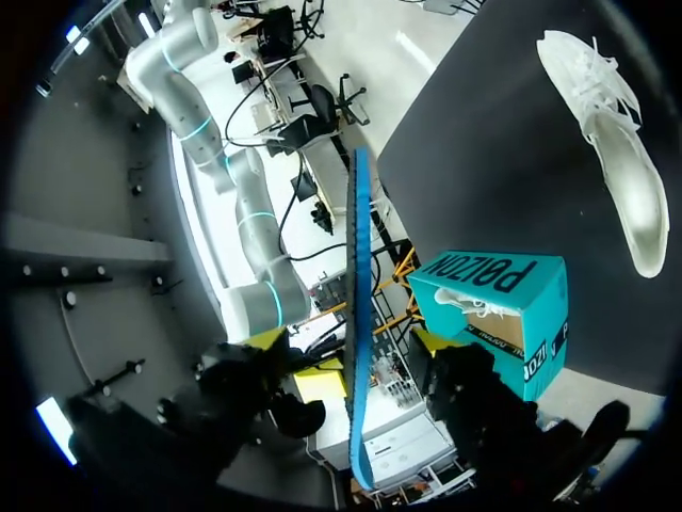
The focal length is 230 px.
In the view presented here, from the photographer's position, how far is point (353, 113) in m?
2.118

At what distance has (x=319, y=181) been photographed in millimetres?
2562

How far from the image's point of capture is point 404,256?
9.444 ft

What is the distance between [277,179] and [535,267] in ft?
10.316

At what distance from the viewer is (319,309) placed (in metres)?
2.829

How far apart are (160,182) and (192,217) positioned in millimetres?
967

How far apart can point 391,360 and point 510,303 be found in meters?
3.020

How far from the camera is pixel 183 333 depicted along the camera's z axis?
2.473m

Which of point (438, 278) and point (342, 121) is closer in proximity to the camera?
point (438, 278)

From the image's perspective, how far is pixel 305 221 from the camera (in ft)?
9.916

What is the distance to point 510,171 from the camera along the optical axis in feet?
0.994

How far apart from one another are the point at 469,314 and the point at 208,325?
329.9 centimetres

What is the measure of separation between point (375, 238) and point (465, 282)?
2.859 m

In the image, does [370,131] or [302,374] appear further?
[370,131]

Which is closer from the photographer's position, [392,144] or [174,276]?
[392,144]

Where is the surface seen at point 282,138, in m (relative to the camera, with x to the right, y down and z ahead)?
(-0.690, -1.233, 2.175)

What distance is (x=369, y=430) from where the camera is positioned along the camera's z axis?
2451mm

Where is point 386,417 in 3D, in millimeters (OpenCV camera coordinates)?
(592, 2449, 2592)

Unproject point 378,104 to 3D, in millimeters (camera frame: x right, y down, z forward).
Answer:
(313, -1394, 1794)

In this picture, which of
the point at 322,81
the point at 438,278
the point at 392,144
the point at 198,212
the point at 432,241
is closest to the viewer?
the point at 438,278

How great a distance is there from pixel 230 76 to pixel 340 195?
3.046 metres

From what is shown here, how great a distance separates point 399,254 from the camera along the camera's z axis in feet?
9.996

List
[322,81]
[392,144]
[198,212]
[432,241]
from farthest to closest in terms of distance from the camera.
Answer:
[198,212] → [322,81] → [432,241] → [392,144]
